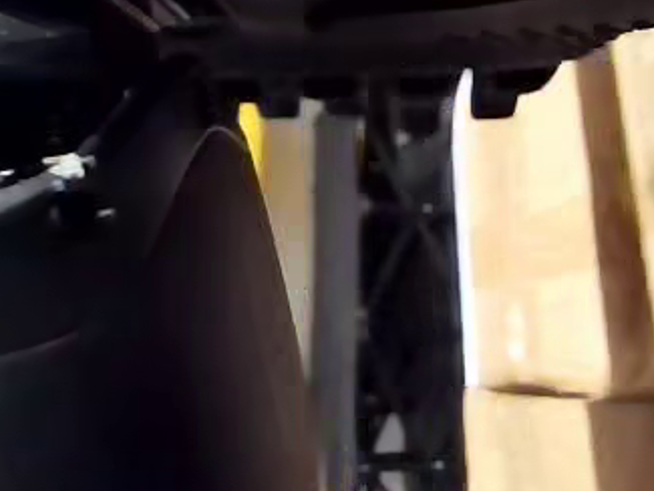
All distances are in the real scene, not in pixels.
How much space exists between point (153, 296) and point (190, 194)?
1.2 centimetres

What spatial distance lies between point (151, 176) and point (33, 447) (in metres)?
0.03

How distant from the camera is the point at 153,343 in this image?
2.56 inches

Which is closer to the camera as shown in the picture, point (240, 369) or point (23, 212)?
point (23, 212)

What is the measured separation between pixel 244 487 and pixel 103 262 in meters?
0.04

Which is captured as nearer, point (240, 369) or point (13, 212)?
point (13, 212)

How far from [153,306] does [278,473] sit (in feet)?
0.11

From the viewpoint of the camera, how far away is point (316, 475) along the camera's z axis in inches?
3.82

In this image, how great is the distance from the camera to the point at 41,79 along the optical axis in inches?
2.35

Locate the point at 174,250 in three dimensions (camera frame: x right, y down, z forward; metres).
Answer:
(-0.016, 0.000, 0.065)

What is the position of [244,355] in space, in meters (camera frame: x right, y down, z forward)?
(-0.010, 0.013, 0.077)

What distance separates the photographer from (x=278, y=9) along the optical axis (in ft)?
0.19

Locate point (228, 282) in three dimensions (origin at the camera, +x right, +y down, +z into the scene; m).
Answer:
(-0.012, 0.004, 0.073)

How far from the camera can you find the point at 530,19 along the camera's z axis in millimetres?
63

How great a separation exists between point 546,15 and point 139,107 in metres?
0.04

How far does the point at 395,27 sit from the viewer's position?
0.209ft

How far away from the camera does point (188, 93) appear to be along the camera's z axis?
0.07 meters

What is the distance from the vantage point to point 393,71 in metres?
0.07

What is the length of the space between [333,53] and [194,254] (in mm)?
28

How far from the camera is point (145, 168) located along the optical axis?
2.38 inches
